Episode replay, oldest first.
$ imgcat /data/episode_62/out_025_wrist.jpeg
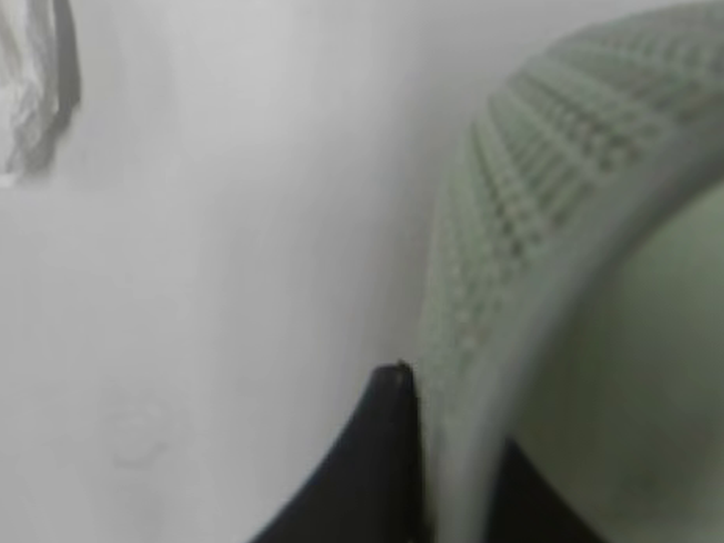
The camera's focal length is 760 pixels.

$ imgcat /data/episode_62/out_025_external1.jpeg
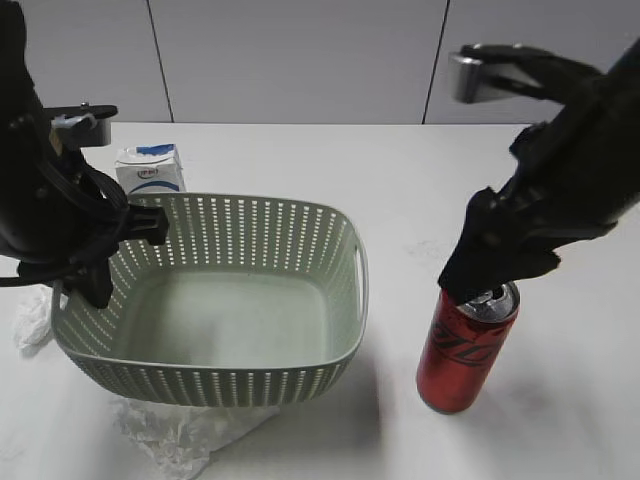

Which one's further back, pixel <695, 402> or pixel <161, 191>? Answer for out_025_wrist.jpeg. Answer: Pixel <161, 191>
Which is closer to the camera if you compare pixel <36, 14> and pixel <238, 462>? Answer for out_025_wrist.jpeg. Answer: Pixel <36, 14>
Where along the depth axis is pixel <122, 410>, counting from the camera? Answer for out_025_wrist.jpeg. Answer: 24.9 cm
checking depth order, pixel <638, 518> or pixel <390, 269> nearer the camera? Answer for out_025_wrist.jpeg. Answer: Pixel <638, 518>
